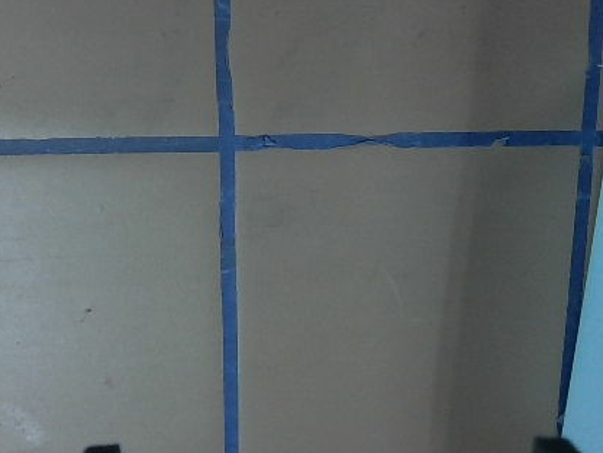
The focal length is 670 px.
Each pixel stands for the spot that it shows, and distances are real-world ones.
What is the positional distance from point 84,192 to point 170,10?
12.7 cm

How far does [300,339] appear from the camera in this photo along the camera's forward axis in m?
0.46

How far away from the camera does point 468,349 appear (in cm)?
47.5

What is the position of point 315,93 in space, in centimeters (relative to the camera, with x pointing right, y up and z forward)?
(0.9, 8.5, 42.6)

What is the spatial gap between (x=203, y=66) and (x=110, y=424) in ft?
0.83

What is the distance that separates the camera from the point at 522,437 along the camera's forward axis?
495 millimetres

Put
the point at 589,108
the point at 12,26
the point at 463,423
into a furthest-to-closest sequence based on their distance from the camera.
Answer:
the point at 463,423, the point at 589,108, the point at 12,26

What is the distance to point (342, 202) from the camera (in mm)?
444

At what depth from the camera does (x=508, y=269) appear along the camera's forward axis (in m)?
0.47

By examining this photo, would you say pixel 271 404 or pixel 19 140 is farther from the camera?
pixel 271 404

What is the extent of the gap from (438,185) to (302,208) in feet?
0.30

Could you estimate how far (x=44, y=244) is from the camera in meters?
0.43

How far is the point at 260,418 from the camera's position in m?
0.47

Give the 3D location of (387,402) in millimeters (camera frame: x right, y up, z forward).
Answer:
(61, -124, 479)

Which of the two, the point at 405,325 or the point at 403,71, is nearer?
the point at 403,71

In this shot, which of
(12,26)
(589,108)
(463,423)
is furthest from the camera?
(463,423)

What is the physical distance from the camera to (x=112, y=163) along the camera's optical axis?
42.5 cm

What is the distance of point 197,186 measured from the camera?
1.420ft

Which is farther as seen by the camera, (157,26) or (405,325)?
(405,325)

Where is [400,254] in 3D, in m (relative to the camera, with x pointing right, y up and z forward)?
(0.067, -0.019, 0.456)

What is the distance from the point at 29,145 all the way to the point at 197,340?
0.17 meters

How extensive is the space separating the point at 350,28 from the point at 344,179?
0.315 feet

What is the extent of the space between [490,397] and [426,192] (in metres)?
0.16
